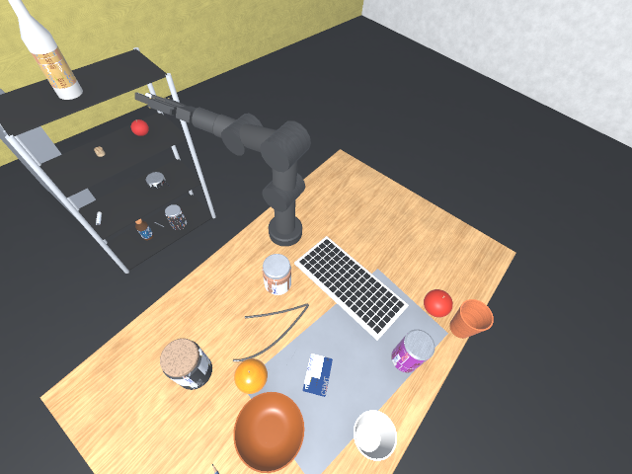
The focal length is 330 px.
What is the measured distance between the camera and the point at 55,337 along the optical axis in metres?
1.52

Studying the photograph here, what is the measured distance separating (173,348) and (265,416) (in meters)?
0.25

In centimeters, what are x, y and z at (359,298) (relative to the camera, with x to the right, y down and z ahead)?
(11.5, 16.2, 87.4)

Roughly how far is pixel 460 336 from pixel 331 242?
0.42 metres

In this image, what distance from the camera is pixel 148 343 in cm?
79.9

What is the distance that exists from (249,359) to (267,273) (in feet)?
0.65

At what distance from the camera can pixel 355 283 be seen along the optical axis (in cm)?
89.8

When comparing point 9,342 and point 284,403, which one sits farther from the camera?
point 9,342

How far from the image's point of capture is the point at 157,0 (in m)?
2.12

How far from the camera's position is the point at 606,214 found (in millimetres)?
2126

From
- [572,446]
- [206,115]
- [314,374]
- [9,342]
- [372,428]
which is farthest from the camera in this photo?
[9,342]

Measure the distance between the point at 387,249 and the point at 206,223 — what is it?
49.56 inches

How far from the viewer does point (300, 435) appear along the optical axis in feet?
2.24

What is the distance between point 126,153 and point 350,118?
5.378 feet

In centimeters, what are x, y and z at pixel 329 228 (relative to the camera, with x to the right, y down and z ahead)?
(4.1, -2.6, 101.7)

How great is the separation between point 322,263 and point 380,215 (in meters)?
0.27

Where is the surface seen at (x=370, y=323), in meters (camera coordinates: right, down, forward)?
(0.138, 0.217, 0.838)

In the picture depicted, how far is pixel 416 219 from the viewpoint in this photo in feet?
3.46

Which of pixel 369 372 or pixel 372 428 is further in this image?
pixel 369 372

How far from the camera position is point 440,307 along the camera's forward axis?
82.8cm

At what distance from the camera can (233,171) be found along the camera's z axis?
216.1 cm

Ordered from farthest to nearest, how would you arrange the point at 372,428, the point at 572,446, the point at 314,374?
1. the point at 572,446
2. the point at 314,374
3. the point at 372,428

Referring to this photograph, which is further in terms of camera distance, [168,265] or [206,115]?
[168,265]
